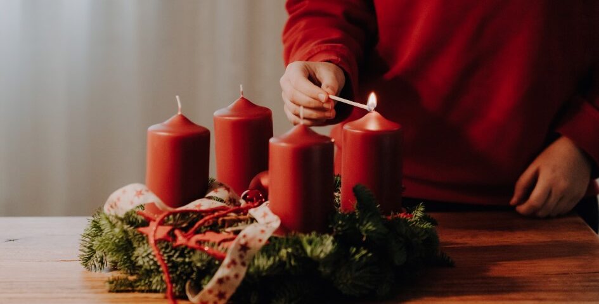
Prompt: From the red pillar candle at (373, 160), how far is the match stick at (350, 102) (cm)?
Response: approximately 6.3 cm

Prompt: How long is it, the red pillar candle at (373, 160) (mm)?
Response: approximately 118 mm

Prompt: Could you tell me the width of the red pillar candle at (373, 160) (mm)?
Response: approximately 59 mm

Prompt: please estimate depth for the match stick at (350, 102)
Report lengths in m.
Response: approximately 0.963 m

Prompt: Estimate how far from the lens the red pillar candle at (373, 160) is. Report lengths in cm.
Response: approximately 95.3 cm

